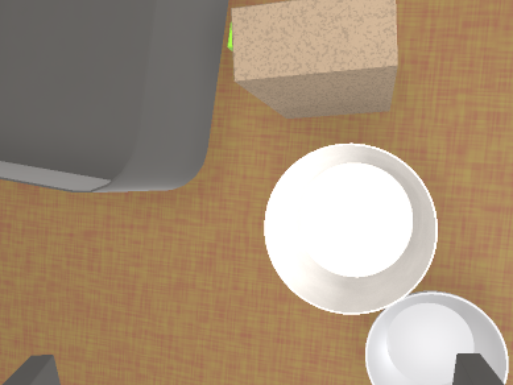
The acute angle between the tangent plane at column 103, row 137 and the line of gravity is 90°.
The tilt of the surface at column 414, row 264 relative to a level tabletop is 84°.
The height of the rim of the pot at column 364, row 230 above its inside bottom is 7.4cm.
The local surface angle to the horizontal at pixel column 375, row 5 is 0°.
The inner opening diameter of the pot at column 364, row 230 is 11.0cm.
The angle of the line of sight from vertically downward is 16°.
